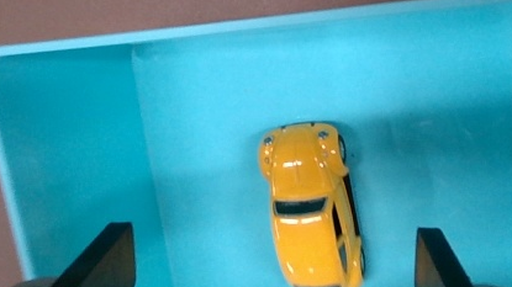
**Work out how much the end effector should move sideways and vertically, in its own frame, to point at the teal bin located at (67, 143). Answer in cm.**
11.0cm to the left, 2.1cm up

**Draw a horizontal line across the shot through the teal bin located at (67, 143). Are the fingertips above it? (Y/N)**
N

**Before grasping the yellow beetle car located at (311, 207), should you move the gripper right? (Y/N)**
Y

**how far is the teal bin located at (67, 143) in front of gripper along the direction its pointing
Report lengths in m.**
0.076m

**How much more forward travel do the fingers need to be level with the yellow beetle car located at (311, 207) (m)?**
0.089m

